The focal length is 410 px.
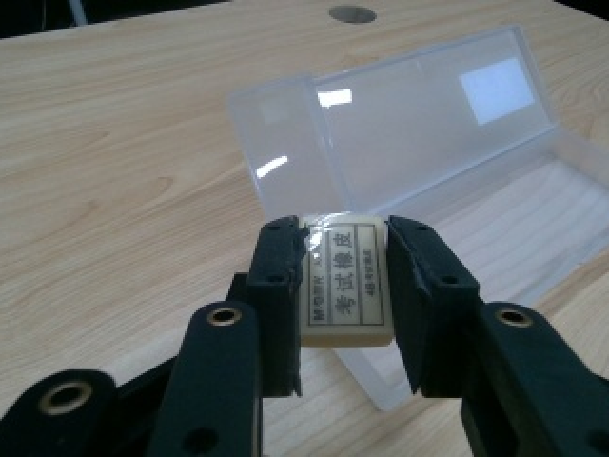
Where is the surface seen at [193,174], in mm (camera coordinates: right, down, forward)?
(-65, -32, 242)

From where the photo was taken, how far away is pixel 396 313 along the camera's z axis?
0.092m

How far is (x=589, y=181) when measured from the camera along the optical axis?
26.0 cm

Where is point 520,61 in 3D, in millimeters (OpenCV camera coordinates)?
(137, -106, 262)

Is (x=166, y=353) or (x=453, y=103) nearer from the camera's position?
(x=166, y=353)

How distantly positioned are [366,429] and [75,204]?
0.599ft

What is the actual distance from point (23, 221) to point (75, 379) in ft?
0.615

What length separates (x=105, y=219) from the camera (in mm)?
214

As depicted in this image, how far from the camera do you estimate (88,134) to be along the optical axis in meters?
0.262

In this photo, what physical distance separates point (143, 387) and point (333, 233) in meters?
0.062

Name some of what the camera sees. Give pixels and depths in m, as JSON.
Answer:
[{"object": "cream eraser", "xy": [343, 277], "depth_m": 0.100}]

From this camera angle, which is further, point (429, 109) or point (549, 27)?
point (549, 27)

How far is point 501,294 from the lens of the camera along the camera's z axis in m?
0.197

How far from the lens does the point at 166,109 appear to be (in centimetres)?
28.6

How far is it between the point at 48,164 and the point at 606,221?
32.5cm

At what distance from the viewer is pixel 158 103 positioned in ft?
0.953

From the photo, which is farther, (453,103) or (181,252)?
(453,103)

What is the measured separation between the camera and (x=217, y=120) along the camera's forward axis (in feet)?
0.920
